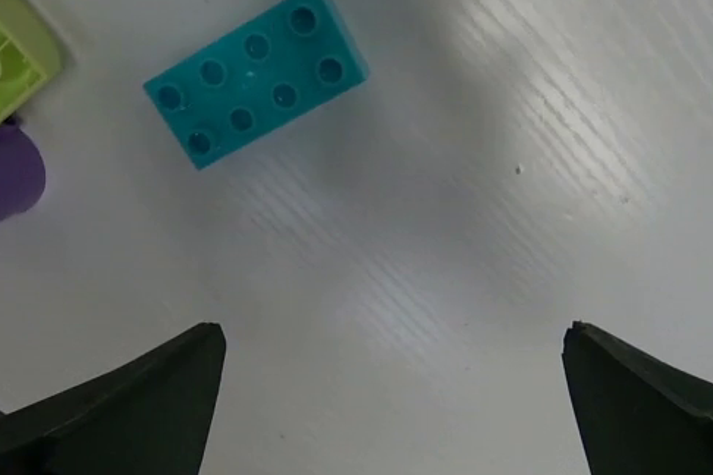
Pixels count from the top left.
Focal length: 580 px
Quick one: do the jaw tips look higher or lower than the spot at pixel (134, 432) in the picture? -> higher
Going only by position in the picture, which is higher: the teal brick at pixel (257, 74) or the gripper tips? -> the teal brick at pixel (257, 74)
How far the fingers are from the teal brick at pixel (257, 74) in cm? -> roughly 8.9 cm
